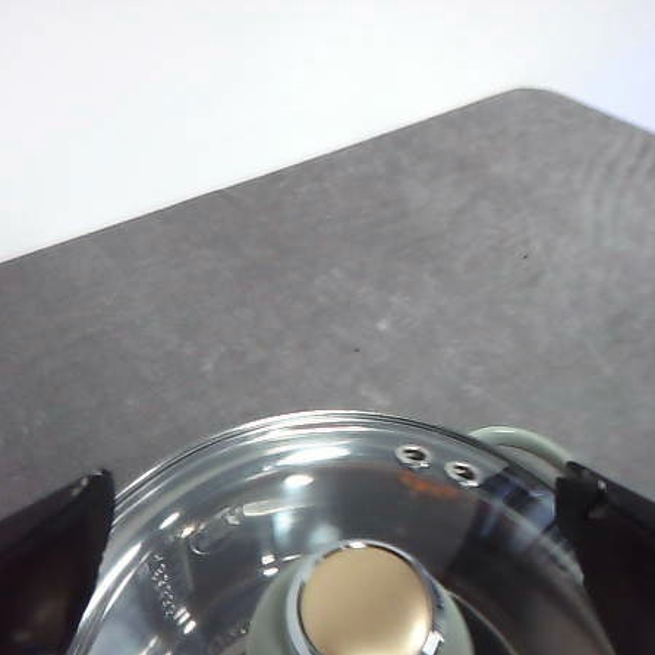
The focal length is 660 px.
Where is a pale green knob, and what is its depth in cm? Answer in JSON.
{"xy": [364, 614], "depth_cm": 19.8}
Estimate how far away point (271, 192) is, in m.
0.755
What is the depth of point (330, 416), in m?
0.325
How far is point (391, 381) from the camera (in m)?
0.536
